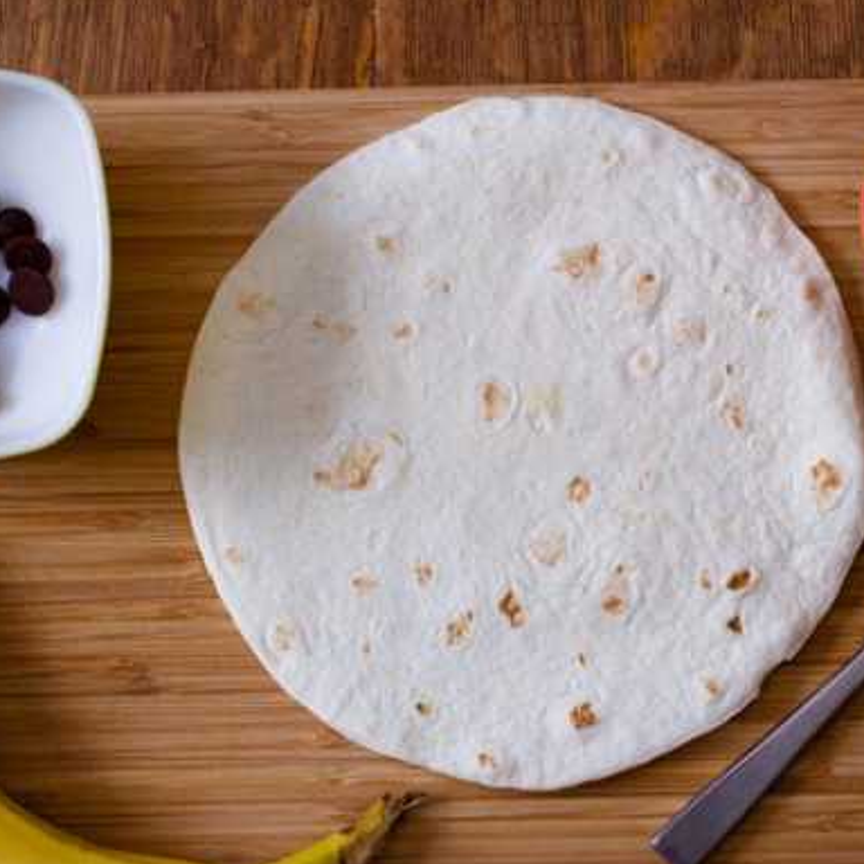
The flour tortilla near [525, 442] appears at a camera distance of 45.4 cm.
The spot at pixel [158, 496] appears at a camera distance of 46.4 cm.
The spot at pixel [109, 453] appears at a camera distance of 46.5 cm.
